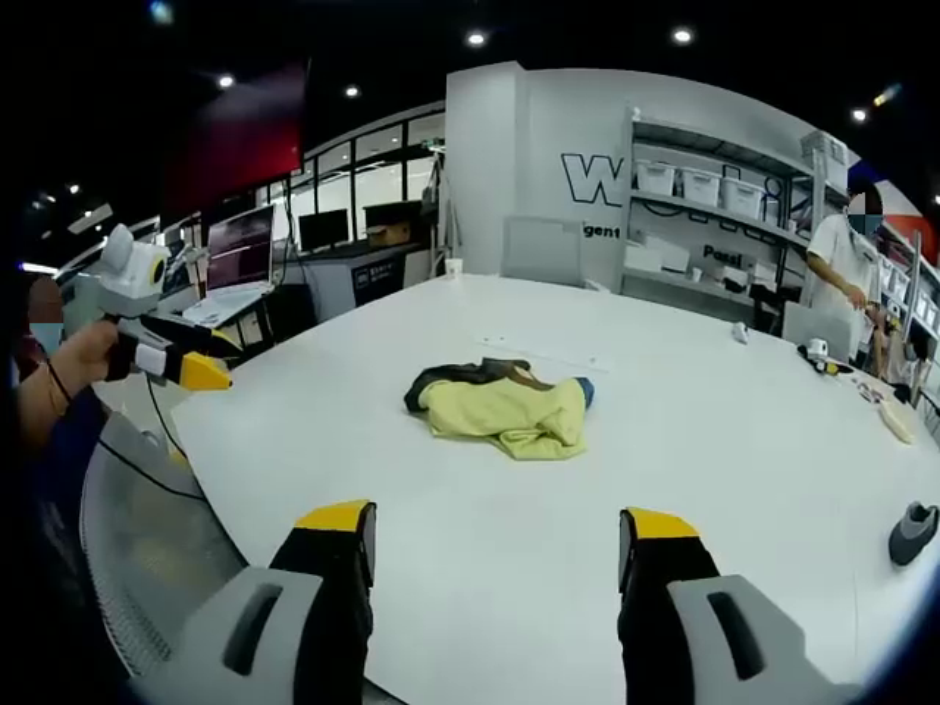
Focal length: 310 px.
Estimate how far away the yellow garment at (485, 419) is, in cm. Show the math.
Actual span: about 20.8 cm
Edge pixels: (428, 419), (582, 419)
Span in pixels = 582 - 428 = 154 px
Depth = focal length * actual span / span in pixels = 310 * 20.8 / 154 = 41.9 cm
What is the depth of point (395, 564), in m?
0.24
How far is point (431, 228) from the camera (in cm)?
259.7
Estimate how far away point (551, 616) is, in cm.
19.1
